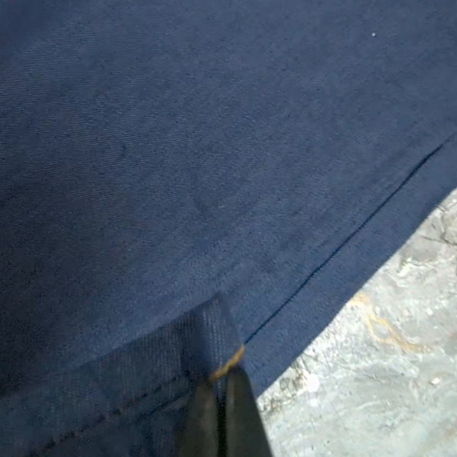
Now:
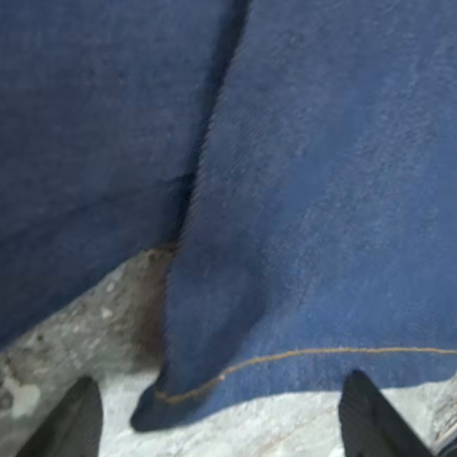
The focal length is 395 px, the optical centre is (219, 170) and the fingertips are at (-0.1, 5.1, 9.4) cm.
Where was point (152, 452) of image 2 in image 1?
[377, 422]
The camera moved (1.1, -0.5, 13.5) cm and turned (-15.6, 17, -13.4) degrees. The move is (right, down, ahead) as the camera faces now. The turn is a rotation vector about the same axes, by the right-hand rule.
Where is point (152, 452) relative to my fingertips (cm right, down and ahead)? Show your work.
In image 1: (377, 422)
Lens distortion: small
With the camera's turn undone = (377, 422) rotated by (15.6, -17, 13.4) degrees = (202, 294)
Disparity in y = 294 - 452 = -158 px
Pixels from centre = 294 - 170 = 124 px
Depth = (focal length * move down - pixels from centre * move ahead) / disparity = (395 * (-0.5) - 124 * 13.5) / (-158) = (-197.5 - 1674) / (-158) = -1871.5 / (-158) = 11.8 cm
Right of the camera: about -2.0 cm
Down from the camera: about 7.9 cm
Offset = (right, down, depth) - fingertips = (-2.0, 7.9, 11.8) - (-0.1, 5.1, 9.4) = (-1.9, 2.8, 2.4) cm
Would closing now pinch that exact spot? no
